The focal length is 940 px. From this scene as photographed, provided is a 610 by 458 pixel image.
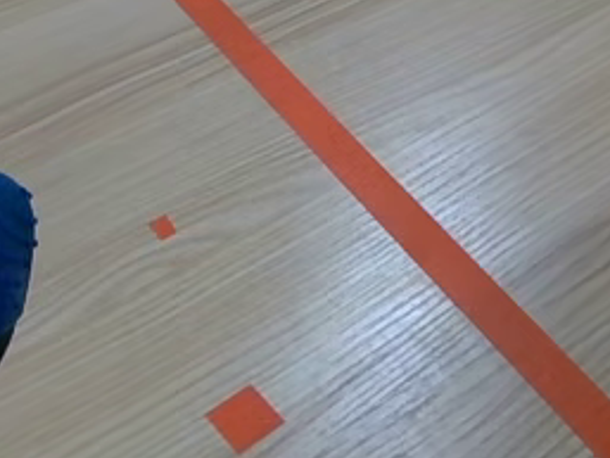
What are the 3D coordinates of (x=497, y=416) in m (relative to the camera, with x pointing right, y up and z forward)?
(0.068, -0.066, 0.331)

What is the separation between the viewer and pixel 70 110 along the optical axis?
16.41 inches

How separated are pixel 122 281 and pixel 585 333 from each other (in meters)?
0.177

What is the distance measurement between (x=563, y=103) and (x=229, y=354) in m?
0.196

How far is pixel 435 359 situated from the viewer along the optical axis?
1.130 feet

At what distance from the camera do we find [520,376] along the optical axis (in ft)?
1.117

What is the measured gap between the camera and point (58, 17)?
454 mm

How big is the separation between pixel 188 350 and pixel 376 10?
20.6cm

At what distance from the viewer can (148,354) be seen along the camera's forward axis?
1.134 ft

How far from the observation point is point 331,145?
406mm

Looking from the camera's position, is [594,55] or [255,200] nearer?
[255,200]

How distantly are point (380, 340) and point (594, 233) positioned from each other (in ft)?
0.337

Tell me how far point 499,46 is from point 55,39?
0.213m

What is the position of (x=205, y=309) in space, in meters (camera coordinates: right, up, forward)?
(-0.037, -0.030, 0.357)

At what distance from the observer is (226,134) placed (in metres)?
0.410

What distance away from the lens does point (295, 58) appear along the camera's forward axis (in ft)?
1.440

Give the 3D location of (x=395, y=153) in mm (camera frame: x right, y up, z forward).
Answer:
(39, 33, 405)

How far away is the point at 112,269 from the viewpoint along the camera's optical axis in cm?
36.8

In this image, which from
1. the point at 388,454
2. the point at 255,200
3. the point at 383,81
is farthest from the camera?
the point at 383,81

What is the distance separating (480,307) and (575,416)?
0.175 ft

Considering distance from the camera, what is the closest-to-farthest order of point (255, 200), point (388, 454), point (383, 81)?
point (388, 454), point (255, 200), point (383, 81)

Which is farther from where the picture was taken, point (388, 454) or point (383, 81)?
point (383, 81)
